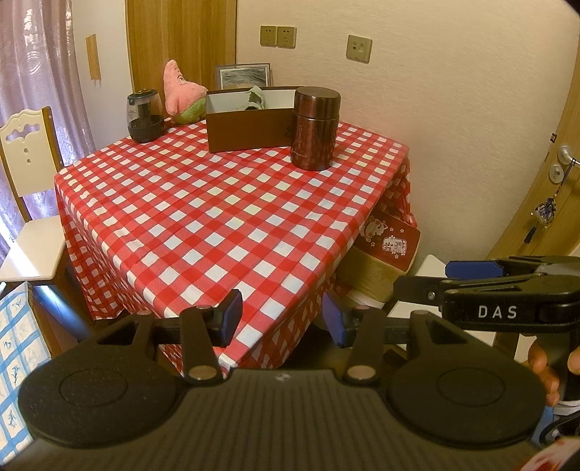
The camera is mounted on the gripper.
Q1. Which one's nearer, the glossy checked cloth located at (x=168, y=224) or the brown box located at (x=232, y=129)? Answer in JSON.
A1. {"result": "glossy checked cloth"}

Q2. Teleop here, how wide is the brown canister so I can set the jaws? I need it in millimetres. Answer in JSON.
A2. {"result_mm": 105}

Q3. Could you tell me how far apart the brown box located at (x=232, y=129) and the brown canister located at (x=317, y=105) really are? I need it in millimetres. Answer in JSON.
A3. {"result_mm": 245}

